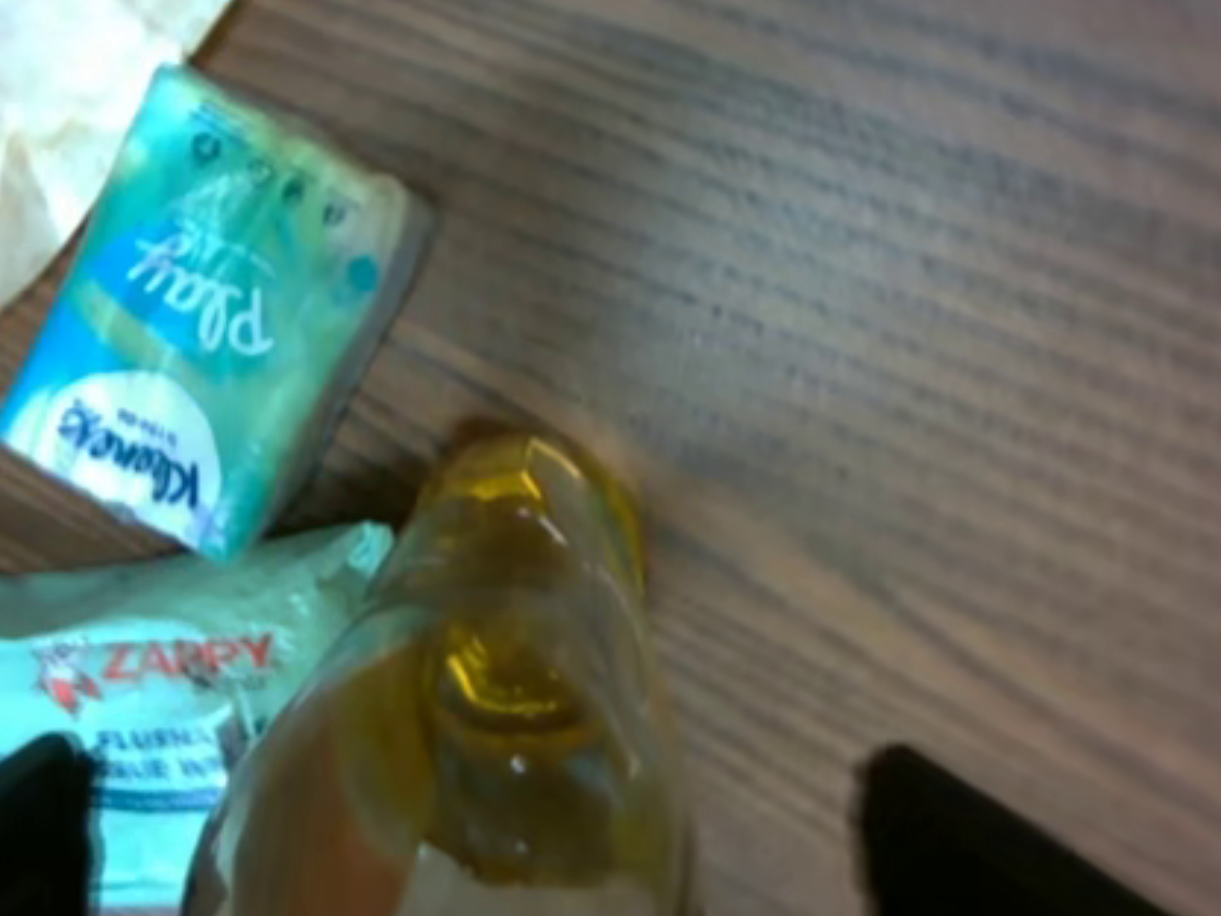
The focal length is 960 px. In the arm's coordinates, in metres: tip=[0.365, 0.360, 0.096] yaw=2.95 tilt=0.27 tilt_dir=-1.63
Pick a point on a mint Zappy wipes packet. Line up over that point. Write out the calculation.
Mint Zappy wipes packet: pixel (74, 691)
Going straight down, the gripper lands at: (522, 530)
Gap right in the picture ≈ -0.083 m
Gap up in the picture ≈ -0.026 m
Picture right, in the arm's axes = (cos(yaw), sin(yaw)) = (cos(2.95), sin(2.95)) = (-0.982, 0.190)
Picture up, in the arm's axes = (-sin(yaw), cos(yaw)) = (-0.190, -0.982)
Move = gap right × picture right + gap up × picture up = -0.083 × (-0.982, 0.190) + (-0.026) × (-0.190, -0.982) = (0.086, 0.010) m
New position = tip + move = (0.365, 0.360) + (0.086, 0.010) = (0.451, 0.370) m
Distance to move = √(0.086² + 0.010²) = 0.087 m
Lined up already (within 0.02 m)? 0.087 ≥ 0.02, so no
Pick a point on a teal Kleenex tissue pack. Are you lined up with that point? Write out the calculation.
Teal Kleenex tissue pack: pixel (203, 312)
Going straight down, the gripper lands at: (522, 530)
Gap right in the picture ≈ -0.055 m
Gap up in the picture ≈ 0.044 m
Picture right, in the arm's axes = (cos(yaw), sin(yaw)) = (cos(2.95), sin(2.95)) = (-0.982, 0.190)
Picture up, in the arm's axes = (-sin(yaw), cos(yaw)) = (-0.190, -0.982)
Move = gap right × picture right + gap up × picture up = -0.055 × (-0.982, 0.190) + 0.044 × (-0.190, -0.982) = (0.046, -0.054) m
New position = tip + move = (0.365, 0.360) + (0.046, -0.054) = (0.411, 0.306) m
Distance to move = √(0.046² + (-0.054)²) = 0.071 m
Lined up (within 0.02 m)? 0.071 ≥ 0.02, so no
